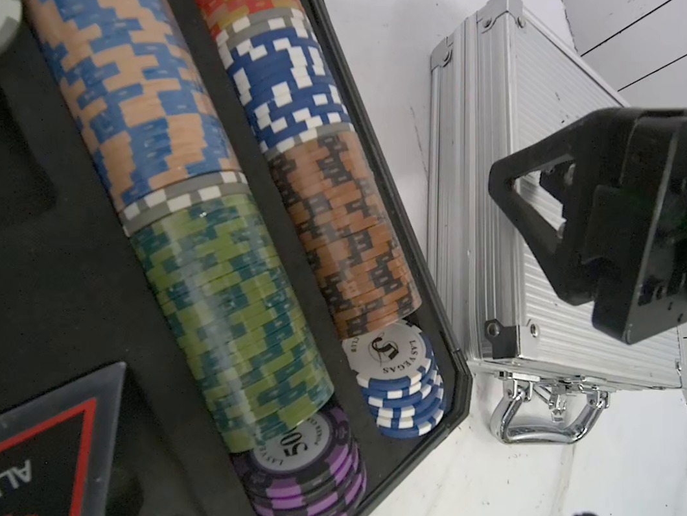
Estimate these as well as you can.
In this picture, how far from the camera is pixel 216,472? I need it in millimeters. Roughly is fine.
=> 129 millimetres
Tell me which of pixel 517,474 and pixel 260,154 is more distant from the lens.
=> pixel 517,474
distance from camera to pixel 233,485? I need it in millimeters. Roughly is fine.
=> 130 millimetres
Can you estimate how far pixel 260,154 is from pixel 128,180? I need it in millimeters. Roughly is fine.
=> 47 millimetres
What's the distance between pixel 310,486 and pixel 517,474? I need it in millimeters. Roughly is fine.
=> 202 millimetres
